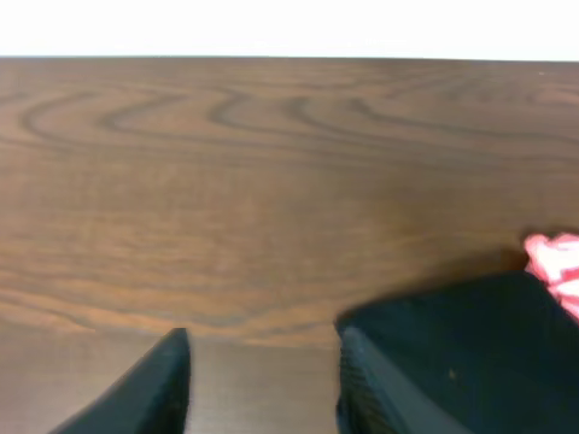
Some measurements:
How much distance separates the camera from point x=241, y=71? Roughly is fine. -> 0.49 m.
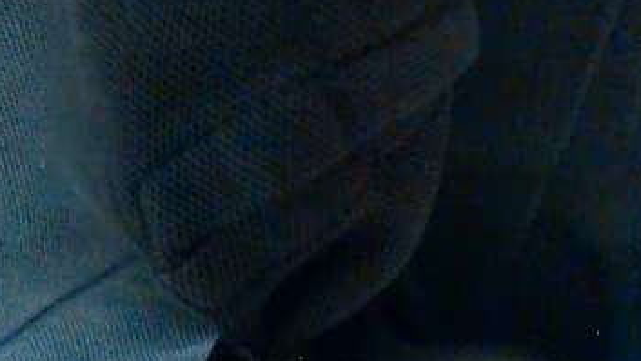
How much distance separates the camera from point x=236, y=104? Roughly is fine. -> 0.09 m.
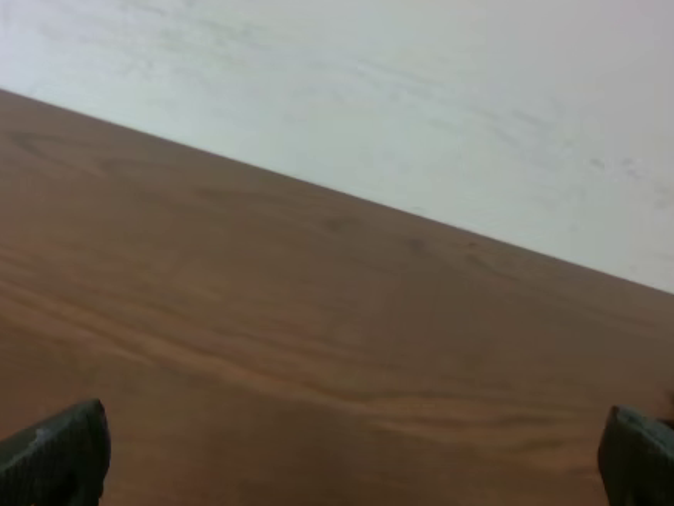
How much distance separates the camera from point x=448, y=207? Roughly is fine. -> 0.62 m.
